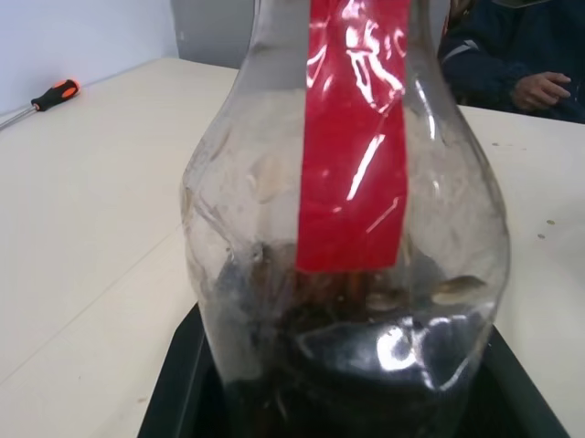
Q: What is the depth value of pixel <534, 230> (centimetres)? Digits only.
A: 32.0
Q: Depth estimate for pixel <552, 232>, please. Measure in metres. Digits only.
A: 0.318
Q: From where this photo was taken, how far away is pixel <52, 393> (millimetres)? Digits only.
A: 209
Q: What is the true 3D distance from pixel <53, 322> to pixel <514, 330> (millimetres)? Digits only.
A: 317
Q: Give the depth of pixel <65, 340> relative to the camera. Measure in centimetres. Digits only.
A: 23.5
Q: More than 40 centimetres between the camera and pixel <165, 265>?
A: No
